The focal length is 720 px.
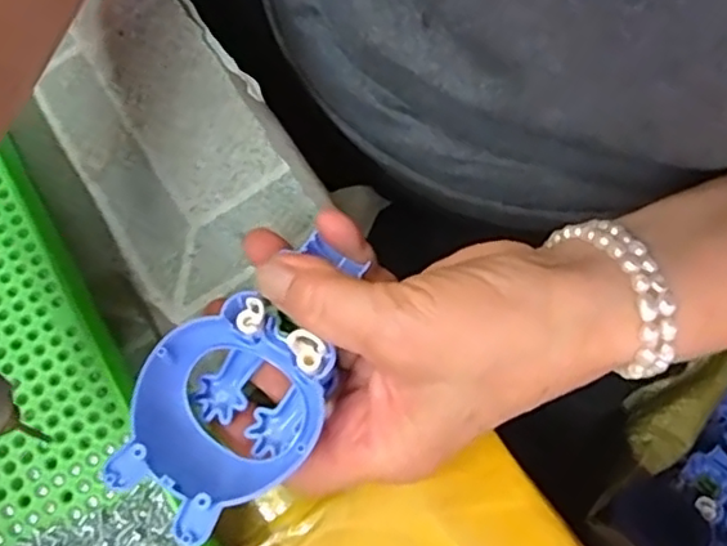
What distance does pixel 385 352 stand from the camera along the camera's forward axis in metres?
0.22

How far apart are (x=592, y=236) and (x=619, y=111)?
4.4 cm

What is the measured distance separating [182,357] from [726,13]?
0.20 meters

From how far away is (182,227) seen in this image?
0.31 m

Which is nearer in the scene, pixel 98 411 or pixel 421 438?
pixel 421 438

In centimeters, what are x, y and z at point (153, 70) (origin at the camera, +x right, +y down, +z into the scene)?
(-9.5, -9.2, 32.8)

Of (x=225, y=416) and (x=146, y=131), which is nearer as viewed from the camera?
(x=225, y=416)

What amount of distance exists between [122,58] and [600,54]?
0.693 feet

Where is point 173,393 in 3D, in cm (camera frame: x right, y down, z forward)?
(-6.4, 4.1, 24.6)

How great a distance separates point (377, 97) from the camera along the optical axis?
14.07 inches

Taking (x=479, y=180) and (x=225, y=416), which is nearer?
(x=225, y=416)

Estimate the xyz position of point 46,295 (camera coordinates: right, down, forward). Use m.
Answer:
(-0.128, 0.009, 0.295)

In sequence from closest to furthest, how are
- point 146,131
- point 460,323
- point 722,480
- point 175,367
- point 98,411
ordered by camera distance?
point 460,323, point 175,367, point 98,411, point 146,131, point 722,480

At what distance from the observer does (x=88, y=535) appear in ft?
0.86

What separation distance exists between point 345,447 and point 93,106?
0.20m

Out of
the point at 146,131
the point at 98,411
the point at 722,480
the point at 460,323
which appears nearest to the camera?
the point at 460,323

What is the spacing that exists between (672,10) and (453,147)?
0.14m

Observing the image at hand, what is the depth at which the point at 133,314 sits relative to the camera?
0.30 m

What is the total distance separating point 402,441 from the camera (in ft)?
0.75

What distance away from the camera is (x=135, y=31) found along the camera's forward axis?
0.33 m

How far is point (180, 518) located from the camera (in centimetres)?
22.0

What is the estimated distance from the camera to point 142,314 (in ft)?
0.99

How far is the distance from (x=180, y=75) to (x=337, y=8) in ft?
0.26
